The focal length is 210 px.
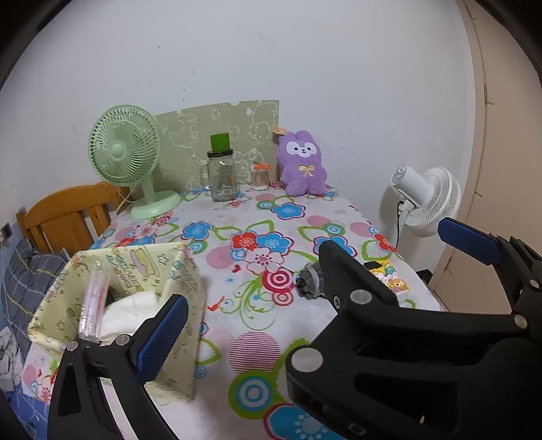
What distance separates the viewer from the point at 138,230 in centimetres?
45.6

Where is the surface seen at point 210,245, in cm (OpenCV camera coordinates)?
(-12.1, 1.8, 38.9)

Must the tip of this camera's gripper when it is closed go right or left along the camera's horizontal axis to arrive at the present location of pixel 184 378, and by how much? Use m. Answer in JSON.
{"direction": "left", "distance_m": 0.081}

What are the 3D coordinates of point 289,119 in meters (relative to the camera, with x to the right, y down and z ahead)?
(0.052, -0.378, 0.601)

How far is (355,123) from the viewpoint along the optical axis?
0.622 meters

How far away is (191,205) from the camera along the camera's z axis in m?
0.563

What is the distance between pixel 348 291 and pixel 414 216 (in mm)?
760

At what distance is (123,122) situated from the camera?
0.335m

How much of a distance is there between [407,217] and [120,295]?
0.872m

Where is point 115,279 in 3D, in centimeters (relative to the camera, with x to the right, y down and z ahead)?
(-22.3, 6.1, 22.9)

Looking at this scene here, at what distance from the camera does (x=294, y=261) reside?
342mm

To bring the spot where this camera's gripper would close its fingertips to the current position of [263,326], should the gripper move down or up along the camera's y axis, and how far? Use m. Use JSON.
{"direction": "down", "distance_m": 0.075}

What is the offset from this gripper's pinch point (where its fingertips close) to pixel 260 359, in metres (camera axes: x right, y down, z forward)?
(-0.013, 0.100, 0.070)

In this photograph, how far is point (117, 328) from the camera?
6.59 inches

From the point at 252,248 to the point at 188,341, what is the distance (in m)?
0.222

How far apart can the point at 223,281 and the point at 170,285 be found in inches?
5.60

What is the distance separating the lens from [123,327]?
0.172m

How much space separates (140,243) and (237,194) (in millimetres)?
306

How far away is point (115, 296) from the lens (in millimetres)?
241

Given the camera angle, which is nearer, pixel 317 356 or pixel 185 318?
pixel 317 356

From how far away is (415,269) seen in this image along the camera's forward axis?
1.112 metres

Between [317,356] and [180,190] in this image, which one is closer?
[317,356]

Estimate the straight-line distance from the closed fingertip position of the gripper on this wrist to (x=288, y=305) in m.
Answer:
0.148

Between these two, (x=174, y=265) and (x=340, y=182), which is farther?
(x=340, y=182)

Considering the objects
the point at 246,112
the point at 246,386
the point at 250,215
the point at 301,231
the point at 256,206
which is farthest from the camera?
the point at 246,112

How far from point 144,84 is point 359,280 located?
780 mm

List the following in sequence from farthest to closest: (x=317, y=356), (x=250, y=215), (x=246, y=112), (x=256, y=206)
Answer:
1. (x=246, y=112)
2. (x=256, y=206)
3. (x=250, y=215)
4. (x=317, y=356)
